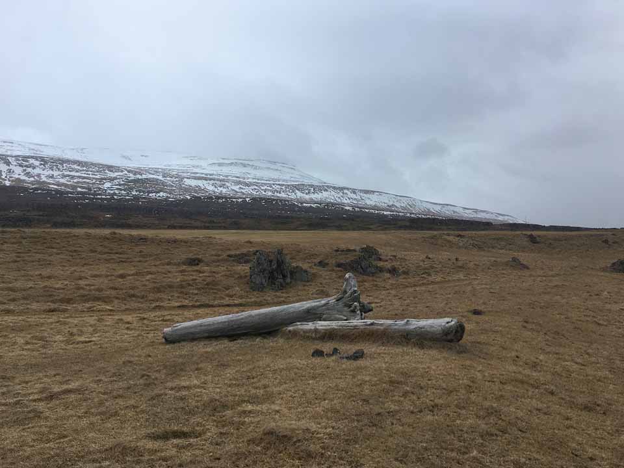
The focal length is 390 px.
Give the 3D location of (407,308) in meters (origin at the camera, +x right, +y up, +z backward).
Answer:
(4.94, -3.84, -20.25)

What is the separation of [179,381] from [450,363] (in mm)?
6980

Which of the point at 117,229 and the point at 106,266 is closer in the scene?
the point at 106,266

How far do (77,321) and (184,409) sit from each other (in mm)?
12787

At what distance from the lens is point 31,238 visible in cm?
3275

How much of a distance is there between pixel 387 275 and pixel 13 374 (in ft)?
82.1

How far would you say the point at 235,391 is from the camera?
877 centimetres

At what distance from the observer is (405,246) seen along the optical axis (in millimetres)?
46375

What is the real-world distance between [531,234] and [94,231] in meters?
57.7

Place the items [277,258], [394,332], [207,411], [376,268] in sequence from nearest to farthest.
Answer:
1. [207,411]
2. [394,332]
3. [277,258]
4. [376,268]

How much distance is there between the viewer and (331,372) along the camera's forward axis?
9602mm

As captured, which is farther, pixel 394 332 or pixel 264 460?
pixel 394 332

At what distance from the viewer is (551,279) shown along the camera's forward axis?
3177 centimetres

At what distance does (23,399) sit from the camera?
893 centimetres

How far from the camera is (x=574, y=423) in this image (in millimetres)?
7641

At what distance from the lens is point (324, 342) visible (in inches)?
518

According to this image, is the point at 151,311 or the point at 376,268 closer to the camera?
the point at 151,311

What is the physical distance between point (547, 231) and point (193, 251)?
6822cm

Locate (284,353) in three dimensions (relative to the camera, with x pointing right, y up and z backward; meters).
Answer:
(-0.84, -3.65, -11.96)

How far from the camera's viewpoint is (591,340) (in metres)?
15.3

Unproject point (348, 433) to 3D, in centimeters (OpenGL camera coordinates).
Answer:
(61, -333, -655)

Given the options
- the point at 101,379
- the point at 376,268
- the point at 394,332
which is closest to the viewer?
the point at 101,379

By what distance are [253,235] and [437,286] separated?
2713 centimetres
